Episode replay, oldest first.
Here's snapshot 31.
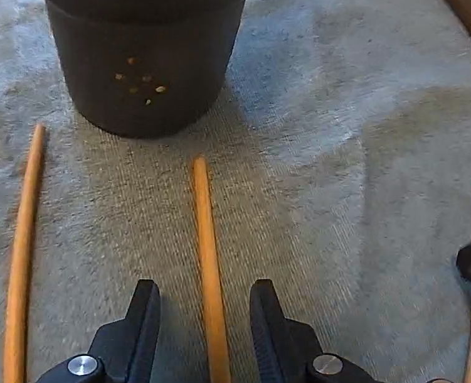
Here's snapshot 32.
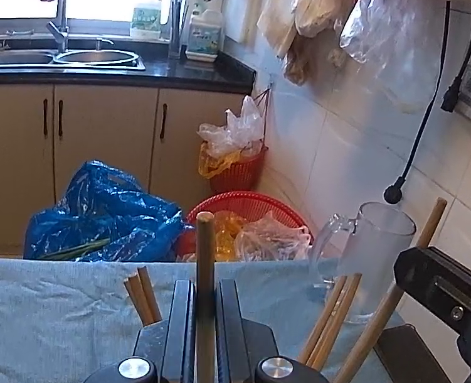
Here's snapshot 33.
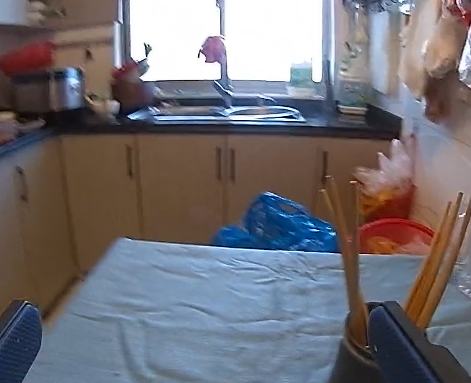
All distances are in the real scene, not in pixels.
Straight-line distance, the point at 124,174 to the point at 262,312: 122.2 centimetres.
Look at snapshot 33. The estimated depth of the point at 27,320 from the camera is 9.7 centimetres.
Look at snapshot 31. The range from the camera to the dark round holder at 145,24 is 10.2 centimetres.
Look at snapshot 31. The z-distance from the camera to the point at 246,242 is 15.3 centimetres.
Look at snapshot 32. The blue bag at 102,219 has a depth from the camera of 80.7 centimetres.
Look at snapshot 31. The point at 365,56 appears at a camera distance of 20.7 centimetres.
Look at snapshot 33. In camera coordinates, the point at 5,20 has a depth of 135.5 centimetres.
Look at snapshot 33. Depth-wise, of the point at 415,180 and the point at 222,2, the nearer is the point at 415,180.
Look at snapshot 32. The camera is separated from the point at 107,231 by 77.1 centimetres.
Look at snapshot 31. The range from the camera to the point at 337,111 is 18.6 centimetres.
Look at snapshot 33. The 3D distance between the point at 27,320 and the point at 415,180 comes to 139.9 centimetres.
